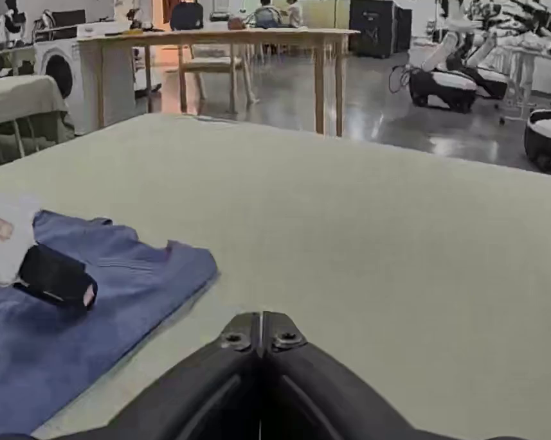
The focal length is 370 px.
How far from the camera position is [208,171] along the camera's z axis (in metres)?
0.79

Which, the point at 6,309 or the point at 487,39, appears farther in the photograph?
the point at 487,39

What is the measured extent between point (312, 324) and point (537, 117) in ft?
8.10

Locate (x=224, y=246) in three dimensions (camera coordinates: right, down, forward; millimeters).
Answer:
(-76, 40, 541)

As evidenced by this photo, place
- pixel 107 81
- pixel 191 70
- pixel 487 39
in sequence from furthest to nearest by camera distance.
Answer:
pixel 487 39
pixel 191 70
pixel 107 81

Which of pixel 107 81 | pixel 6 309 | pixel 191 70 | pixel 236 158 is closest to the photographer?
pixel 6 309

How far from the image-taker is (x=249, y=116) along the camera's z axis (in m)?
3.10

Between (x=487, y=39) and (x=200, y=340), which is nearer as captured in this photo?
(x=200, y=340)

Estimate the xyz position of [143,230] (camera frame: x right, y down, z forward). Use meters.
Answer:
(-0.213, 0.021, 0.569)

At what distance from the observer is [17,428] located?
9.76 inches

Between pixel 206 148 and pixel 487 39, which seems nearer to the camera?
pixel 206 148

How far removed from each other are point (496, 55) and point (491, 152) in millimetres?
2742

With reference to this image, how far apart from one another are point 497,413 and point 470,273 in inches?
9.11

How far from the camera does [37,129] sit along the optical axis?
1.74 meters

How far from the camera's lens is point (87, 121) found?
2342 mm

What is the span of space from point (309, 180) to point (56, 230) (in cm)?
49.4

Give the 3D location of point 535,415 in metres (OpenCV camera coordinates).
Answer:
(0.252, 0.203, 0.270)

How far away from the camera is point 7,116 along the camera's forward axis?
141.0 cm

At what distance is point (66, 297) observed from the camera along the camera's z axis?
13.18 inches

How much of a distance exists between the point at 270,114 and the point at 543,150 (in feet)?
7.33

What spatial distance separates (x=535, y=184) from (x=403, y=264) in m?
0.53

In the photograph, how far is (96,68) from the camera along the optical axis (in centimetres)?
219.8

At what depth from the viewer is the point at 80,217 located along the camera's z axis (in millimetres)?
594
